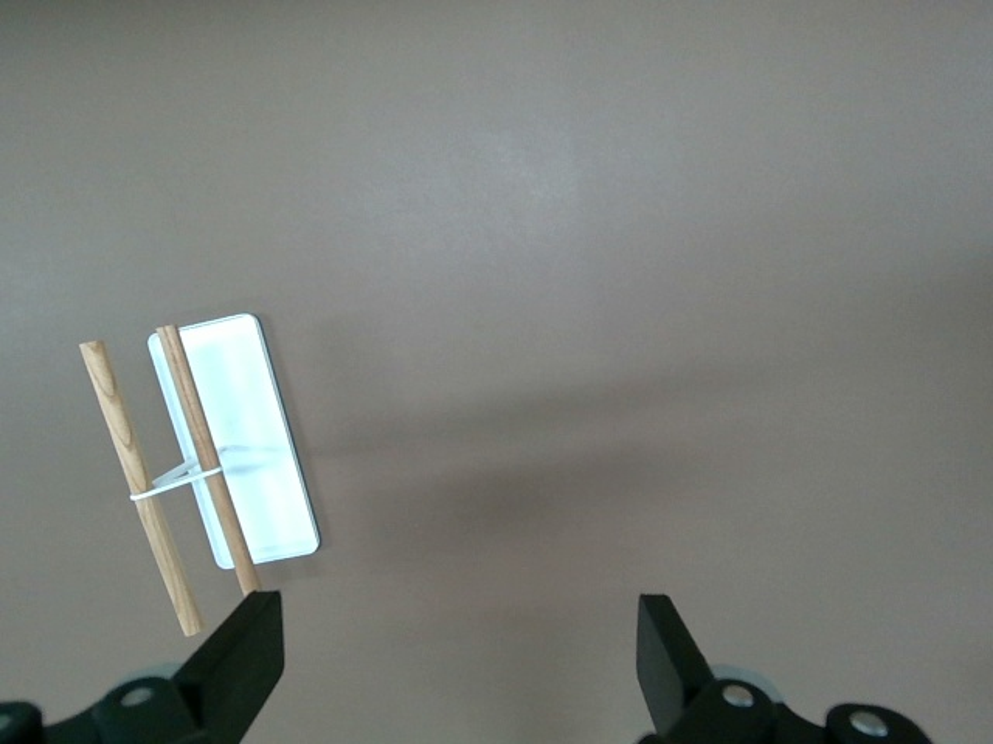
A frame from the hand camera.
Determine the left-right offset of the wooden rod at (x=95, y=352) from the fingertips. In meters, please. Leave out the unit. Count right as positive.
-0.28
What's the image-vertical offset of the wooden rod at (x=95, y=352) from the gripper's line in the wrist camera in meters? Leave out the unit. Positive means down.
-0.06
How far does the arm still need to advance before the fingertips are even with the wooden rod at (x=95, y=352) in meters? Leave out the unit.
0.27
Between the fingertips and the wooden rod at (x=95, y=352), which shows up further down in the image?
the fingertips
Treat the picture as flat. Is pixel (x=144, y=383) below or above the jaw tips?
above
